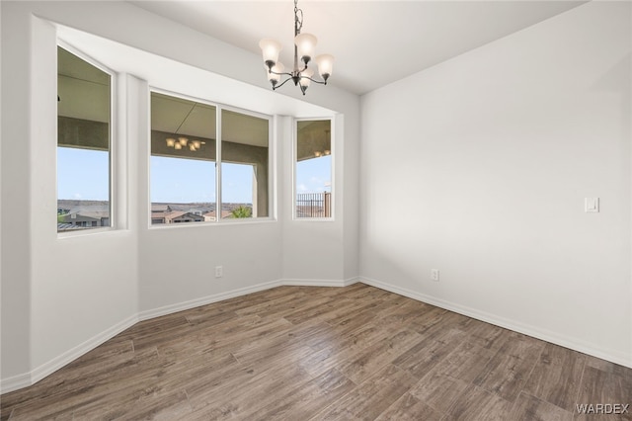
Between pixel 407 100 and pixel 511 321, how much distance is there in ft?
8.96

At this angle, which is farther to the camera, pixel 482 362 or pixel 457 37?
pixel 457 37

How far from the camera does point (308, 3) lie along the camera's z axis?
211cm

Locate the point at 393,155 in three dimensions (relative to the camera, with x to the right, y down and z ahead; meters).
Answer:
(1.05, -0.74, 3.51)

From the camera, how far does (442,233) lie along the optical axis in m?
3.01

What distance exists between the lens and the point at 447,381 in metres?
1.76

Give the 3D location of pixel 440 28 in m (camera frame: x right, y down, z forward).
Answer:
(1.16, -1.70, 2.40)

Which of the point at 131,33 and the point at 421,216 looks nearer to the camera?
the point at 131,33

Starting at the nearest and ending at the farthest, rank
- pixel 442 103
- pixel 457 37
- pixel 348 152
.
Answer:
pixel 457 37
pixel 442 103
pixel 348 152

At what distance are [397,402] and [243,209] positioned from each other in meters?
2.80

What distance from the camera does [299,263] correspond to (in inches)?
150

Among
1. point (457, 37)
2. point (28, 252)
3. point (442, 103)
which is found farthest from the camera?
point (442, 103)

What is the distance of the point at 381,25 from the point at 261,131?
2053mm

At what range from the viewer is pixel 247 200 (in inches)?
144

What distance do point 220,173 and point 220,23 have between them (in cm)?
163

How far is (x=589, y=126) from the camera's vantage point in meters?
2.08

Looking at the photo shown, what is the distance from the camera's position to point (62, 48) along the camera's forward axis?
2072 mm

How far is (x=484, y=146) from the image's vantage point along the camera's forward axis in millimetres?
2664

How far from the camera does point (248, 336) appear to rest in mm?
2359

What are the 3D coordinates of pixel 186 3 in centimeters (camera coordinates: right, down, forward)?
(-107, -171, 213)

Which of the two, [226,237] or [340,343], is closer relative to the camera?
[340,343]

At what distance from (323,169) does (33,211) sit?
119 inches

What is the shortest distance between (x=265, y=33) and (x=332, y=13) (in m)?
0.69
